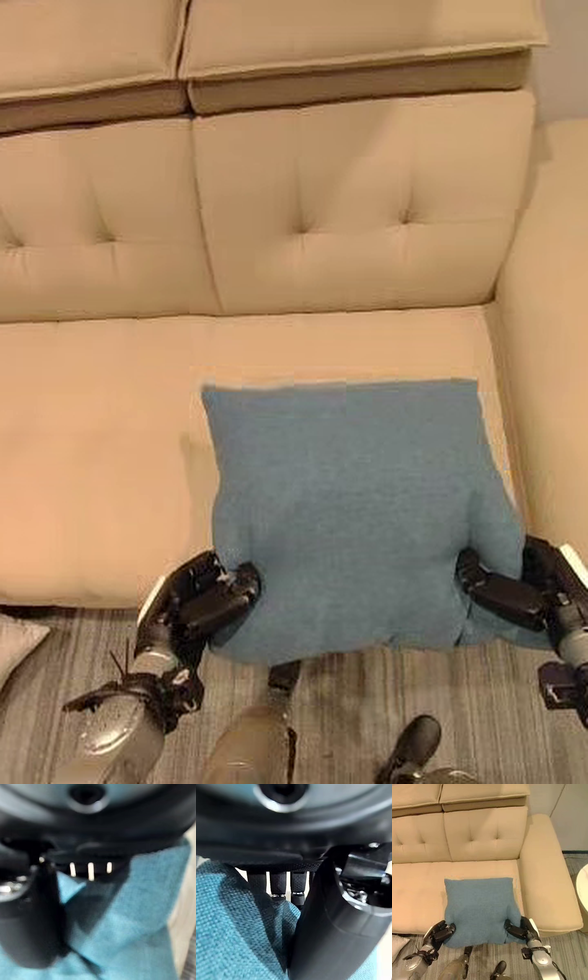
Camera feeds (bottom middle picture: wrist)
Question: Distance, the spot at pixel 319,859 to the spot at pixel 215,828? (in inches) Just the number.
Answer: 2.0

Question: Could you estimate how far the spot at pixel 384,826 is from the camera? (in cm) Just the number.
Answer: 5.2

